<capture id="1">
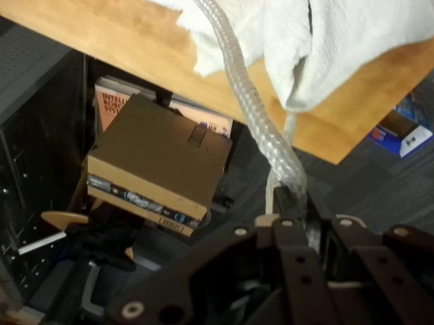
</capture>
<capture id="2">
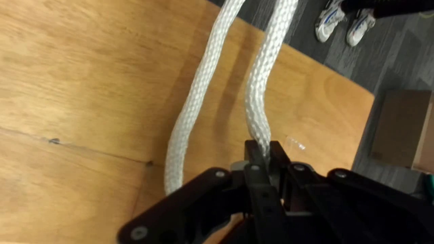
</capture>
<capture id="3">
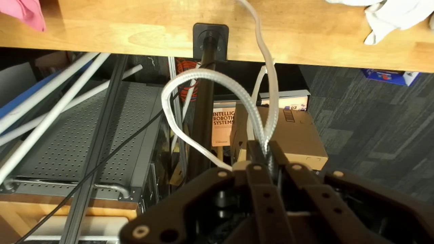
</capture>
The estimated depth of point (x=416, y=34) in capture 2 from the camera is 65.3 inches.
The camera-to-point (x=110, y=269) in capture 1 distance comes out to 61.0 inches.
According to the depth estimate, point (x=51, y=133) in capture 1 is 61.1 inches from the camera.
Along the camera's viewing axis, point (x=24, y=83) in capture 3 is 55.1 inches out.
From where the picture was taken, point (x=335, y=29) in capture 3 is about 20.6 inches away.
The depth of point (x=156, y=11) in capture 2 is 7.6 inches.
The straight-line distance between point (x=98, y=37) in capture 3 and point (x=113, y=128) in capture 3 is 28.4 inches.
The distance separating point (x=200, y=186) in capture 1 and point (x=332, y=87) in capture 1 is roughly 22.5 inches.
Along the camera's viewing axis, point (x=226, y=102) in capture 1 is 19.5 inches out.
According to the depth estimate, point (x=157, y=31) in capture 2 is 7.7 inches from the camera.
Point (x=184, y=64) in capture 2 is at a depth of 8.1 inches.
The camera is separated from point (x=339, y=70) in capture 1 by 15.2 inches.
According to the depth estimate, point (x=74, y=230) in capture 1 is 50.3 inches from the camera.
